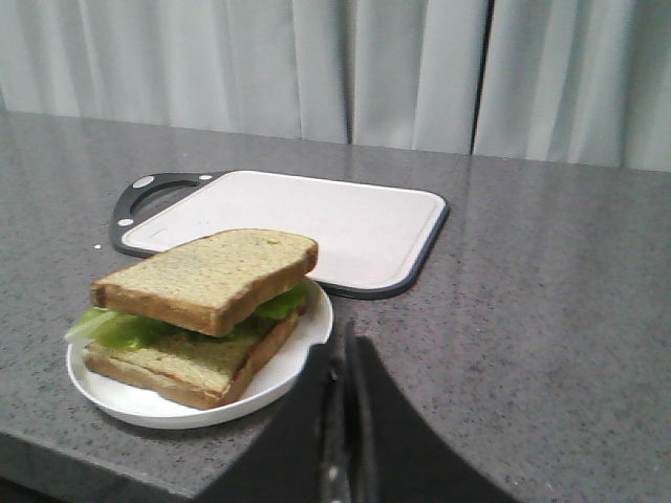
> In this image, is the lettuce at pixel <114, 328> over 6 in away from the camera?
yes
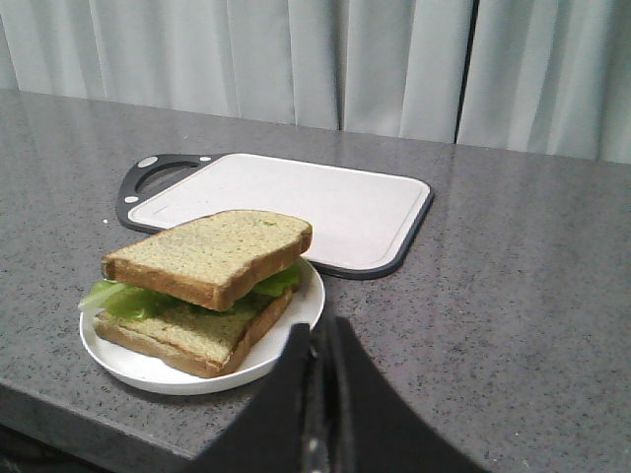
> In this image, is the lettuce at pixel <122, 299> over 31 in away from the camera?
no
